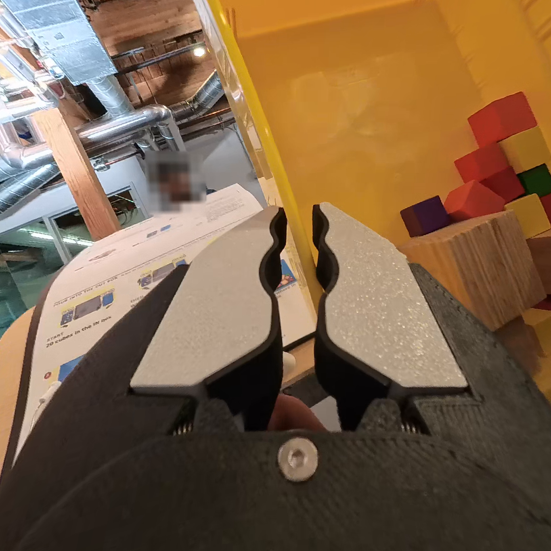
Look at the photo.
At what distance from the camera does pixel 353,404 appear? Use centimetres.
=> 8 centimetres.
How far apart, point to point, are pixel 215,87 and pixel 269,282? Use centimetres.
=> 365 centimetres.
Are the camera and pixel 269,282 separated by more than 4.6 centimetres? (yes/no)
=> Yes.
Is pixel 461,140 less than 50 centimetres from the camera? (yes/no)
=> Yes.
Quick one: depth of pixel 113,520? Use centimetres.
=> 5 centimetres.
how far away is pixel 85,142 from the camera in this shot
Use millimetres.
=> 2745 millimetres.
